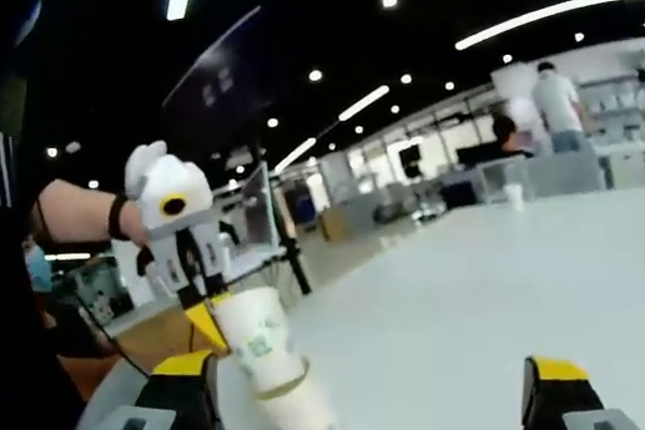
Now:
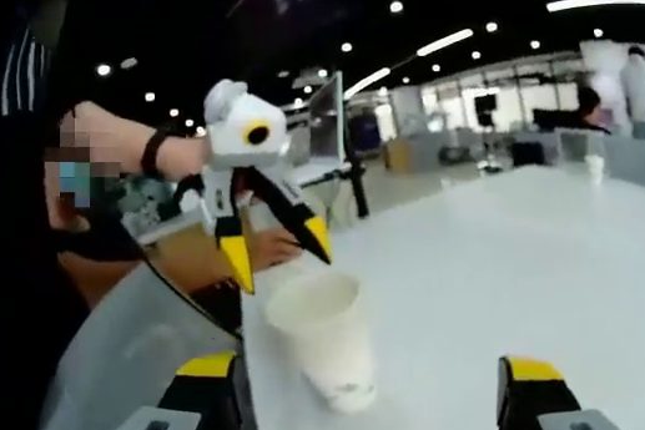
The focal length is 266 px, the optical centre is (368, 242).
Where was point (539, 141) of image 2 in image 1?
[467, 179]
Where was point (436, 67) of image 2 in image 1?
[358, 129]
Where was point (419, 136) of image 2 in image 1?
[352, 201]
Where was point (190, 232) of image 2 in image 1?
[146, 327]
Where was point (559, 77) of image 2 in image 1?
[477, 112]
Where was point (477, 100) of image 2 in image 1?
[401, 153]
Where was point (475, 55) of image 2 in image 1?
[395, 109]
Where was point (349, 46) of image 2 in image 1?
[276, 121]
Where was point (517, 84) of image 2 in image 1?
[437, 128]
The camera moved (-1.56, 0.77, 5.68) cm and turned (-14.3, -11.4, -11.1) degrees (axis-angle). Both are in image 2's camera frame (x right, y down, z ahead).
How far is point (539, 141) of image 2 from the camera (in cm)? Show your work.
Match in image 1: (467, 179)
Lens distortion: too large to triangulate
Depth by eye ≈ 335.0 cm
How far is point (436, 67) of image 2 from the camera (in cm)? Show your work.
Match in image 1: (358, 129)
Lens distortion: too large to triangulate
Depth by eye ≈ 460.7 cm
